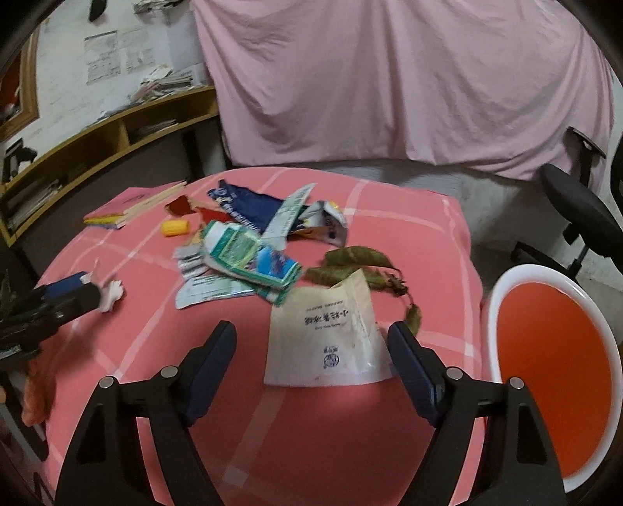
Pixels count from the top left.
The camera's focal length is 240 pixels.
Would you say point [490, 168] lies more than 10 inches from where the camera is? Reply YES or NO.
YES.
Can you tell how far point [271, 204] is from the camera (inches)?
8.4
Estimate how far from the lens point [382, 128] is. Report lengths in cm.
77.3
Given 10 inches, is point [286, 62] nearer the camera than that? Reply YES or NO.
NO.
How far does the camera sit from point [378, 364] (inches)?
4.2
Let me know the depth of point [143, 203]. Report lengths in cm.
29.1
